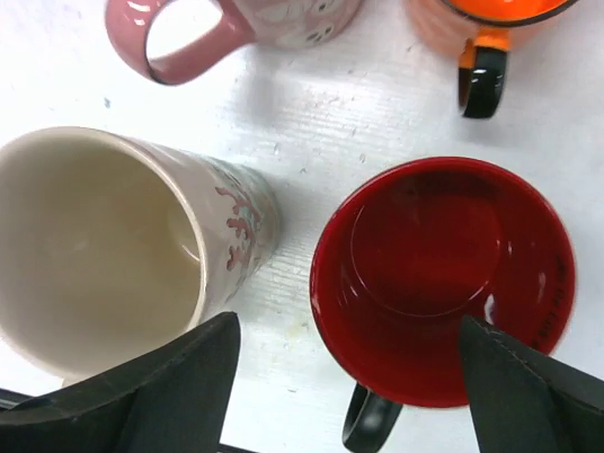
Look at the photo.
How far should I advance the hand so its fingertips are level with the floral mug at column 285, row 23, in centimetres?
13.8

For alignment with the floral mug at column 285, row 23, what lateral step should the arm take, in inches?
left by 1.2

